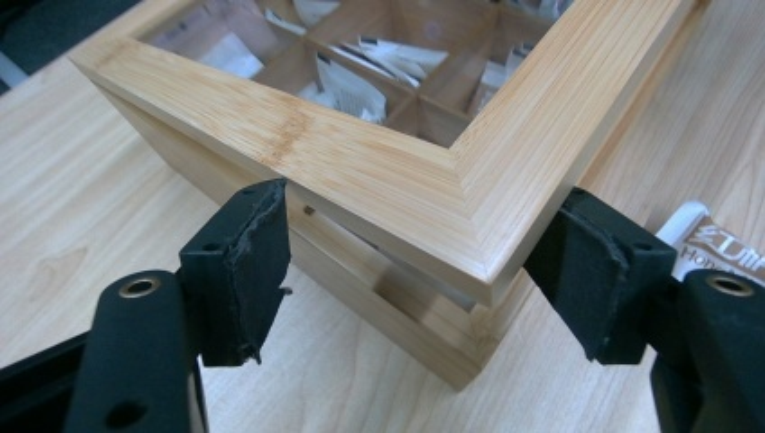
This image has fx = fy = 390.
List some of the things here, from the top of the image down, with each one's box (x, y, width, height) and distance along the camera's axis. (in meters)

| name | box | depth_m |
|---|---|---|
| white paper packet | [197, 32, 66, 47] | 0.228 |
| white paper packet | [332, 43, 63, 36] | 0.206 |
| white paper packet | [316, 56, 70, 68] | 0.188 |
| white paper packet | [298, 83, 38, 27] | 0.209 |
| white paper packet | [657, 202, 108, 83] | 0.183 |

